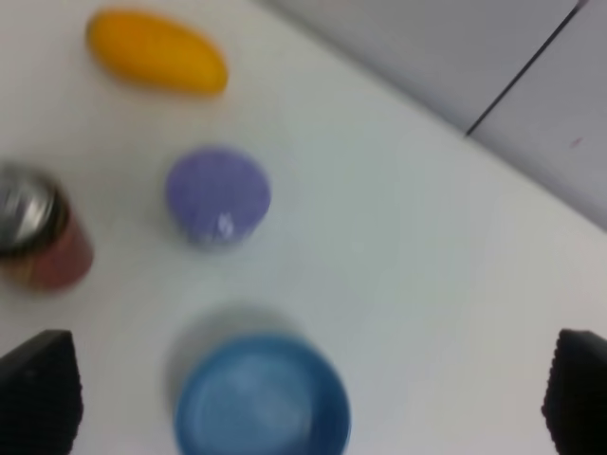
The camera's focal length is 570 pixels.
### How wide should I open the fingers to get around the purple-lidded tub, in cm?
7.3cm

